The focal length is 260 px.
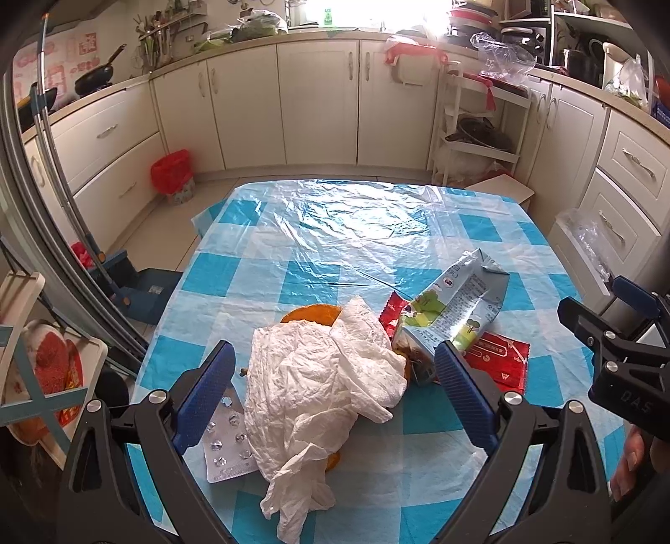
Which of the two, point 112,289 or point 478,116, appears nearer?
point 112,289

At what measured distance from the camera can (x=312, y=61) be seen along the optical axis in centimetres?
87.3

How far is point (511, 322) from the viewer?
0.700 ft

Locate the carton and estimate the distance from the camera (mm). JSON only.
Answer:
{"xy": [454, 312], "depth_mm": 188}

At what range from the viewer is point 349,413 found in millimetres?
132

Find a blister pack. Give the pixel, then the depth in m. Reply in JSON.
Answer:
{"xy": [226, 440], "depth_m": 0.148}

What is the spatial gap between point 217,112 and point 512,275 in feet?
4.608

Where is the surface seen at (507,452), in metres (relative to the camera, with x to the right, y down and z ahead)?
(0.044, 0.046, 0.042)

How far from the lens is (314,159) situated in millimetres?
1260

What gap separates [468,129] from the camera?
900mm

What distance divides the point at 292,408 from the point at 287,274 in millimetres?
158

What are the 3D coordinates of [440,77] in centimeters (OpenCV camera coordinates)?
(48.7, -88.6, 85.2)

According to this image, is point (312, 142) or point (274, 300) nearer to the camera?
point (274, 300)

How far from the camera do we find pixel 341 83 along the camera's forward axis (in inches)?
37.35

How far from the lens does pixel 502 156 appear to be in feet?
2.872

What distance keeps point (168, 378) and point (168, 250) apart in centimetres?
98.3

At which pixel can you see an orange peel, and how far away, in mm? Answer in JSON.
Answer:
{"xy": [312, 313], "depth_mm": 191}

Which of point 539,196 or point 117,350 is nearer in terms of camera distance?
point 117,350

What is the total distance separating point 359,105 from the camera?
102.3 cm

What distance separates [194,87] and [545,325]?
61.38 inches

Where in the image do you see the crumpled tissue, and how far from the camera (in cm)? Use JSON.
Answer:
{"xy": [323, 377], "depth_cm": 13.9}
